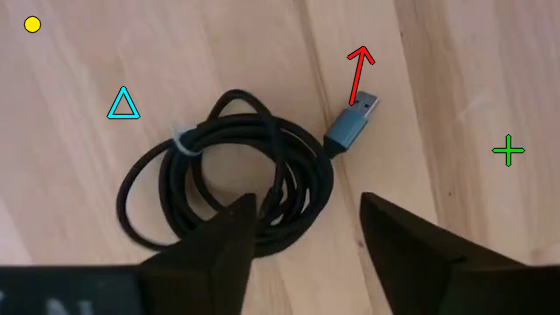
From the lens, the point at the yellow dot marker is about 15 cm away.
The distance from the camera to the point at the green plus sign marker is 16 cm.
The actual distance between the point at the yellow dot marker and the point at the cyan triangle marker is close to 6 cm.
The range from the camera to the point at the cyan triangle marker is 16 cm.
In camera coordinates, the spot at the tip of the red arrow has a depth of 15 cm.
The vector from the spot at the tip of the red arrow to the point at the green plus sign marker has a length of 10 cm.
